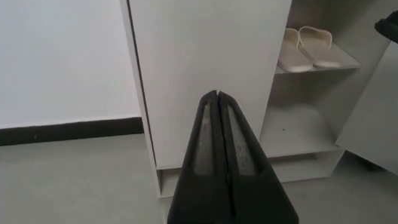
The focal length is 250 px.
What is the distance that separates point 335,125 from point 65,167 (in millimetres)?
856

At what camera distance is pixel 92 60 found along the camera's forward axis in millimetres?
724

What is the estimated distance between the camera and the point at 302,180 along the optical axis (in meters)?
0.803

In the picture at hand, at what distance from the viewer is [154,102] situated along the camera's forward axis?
52.5 cm

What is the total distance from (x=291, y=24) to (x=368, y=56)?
0.831 feet

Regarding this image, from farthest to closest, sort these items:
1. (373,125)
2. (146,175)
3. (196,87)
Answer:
(146,175) > (373,125) > (196,87)

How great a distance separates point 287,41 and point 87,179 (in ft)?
2.386

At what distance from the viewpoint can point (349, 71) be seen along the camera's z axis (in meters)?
0.657

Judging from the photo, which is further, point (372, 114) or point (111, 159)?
point (111, 159)

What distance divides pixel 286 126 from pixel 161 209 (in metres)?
0.456

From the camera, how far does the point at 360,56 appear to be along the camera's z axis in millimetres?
614

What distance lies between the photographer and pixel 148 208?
720 millimetres

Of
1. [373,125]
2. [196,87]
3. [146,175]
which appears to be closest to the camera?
[196,87]

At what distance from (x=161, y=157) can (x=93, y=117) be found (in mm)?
354

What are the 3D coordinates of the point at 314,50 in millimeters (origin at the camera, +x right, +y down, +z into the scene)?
(294, -156, 628)

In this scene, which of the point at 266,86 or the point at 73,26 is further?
the point at 73,26

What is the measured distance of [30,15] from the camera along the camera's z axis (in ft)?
2.036

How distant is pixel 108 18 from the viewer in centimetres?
65.8

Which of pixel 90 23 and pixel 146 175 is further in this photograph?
pixel 146 175

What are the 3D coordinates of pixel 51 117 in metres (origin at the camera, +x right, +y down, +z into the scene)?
(-0.497, 0.018, 0.824)

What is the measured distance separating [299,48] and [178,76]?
13.79 inches

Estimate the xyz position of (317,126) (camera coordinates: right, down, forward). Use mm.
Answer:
(374, 45, 774)

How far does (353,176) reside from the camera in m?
0.829
